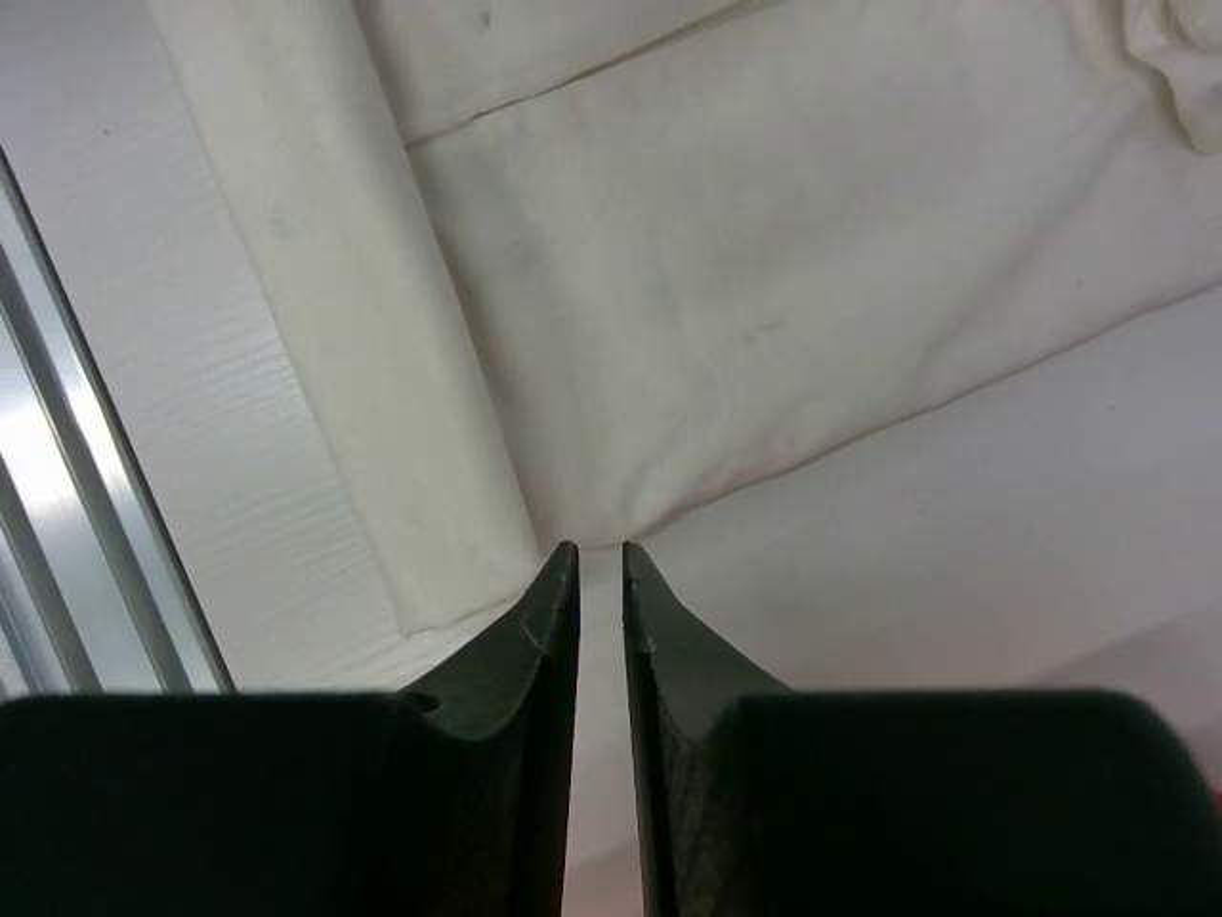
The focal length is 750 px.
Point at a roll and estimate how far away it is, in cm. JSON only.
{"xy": [365, 325], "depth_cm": 23.6}
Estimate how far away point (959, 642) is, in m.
0.251
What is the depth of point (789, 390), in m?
0.249
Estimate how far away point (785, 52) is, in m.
0.245
